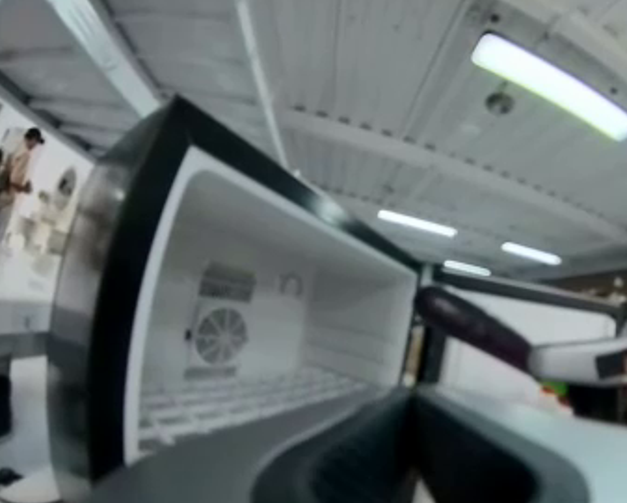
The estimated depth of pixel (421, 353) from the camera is 0.39 m.
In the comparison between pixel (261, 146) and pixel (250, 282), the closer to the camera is pixel (250, 282).
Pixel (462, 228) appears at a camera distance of 3.93 m.
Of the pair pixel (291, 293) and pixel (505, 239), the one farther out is pixel (505, 239).
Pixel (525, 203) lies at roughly 2.76 m from the camera.
